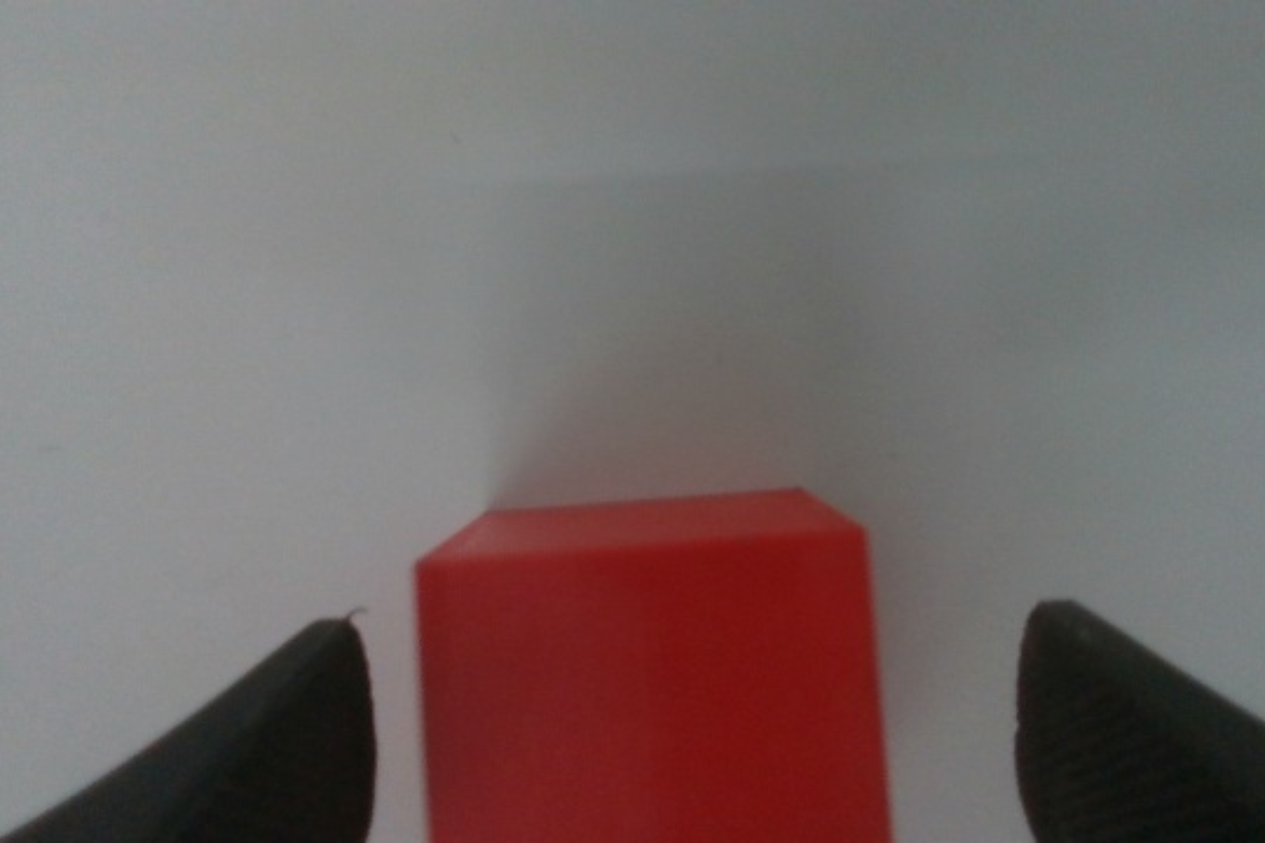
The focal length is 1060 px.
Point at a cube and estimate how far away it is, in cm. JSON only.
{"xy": [645, 680], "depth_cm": 12.1}
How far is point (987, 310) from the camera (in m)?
0.170
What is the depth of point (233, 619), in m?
0.168
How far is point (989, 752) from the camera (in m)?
0.170
